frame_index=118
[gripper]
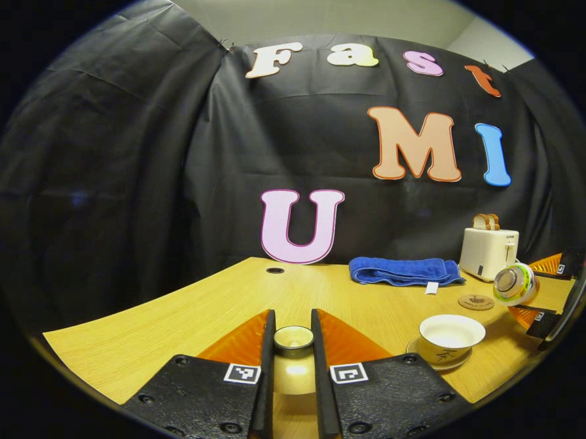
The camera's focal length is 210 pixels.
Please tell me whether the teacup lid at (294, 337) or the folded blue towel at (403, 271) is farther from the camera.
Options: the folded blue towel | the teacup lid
the folded blue towel
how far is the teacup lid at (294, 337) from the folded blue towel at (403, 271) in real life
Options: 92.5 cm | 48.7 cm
48.7 cm
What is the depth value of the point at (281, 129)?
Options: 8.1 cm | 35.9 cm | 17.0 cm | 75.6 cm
75.6 cm
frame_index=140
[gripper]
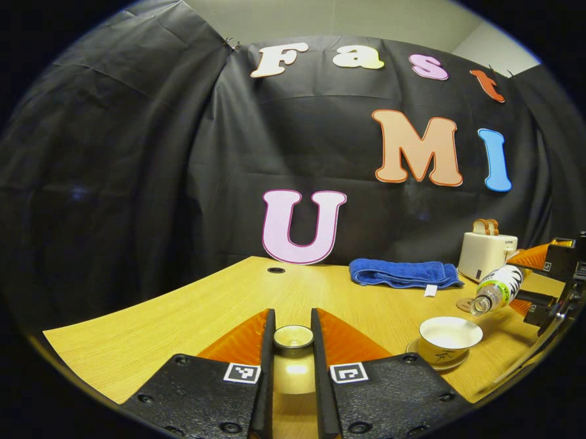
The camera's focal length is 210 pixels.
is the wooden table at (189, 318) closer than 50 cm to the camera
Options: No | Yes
Yes
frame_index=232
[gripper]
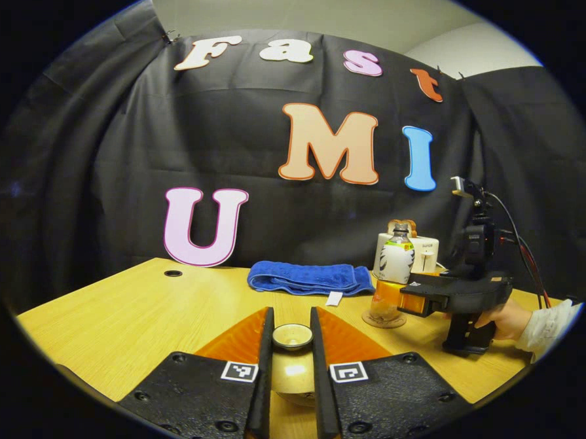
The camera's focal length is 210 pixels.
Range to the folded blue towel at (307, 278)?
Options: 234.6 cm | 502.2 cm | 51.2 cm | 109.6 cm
51.2 cm
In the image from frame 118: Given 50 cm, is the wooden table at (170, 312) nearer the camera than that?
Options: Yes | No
Yes
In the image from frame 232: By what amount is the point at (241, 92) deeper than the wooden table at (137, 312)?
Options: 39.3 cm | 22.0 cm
39.3 cm
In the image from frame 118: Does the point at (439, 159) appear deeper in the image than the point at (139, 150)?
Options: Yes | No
Yes
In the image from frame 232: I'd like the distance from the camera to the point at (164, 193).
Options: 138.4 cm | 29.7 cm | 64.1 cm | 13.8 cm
64.1 cm
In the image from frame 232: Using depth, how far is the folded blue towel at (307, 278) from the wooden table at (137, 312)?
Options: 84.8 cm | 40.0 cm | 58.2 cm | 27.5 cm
40.0 cm
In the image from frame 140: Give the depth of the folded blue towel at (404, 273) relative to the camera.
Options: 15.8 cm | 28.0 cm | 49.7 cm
49.7 cm
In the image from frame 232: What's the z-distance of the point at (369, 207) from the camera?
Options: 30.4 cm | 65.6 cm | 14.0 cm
65.6 cm
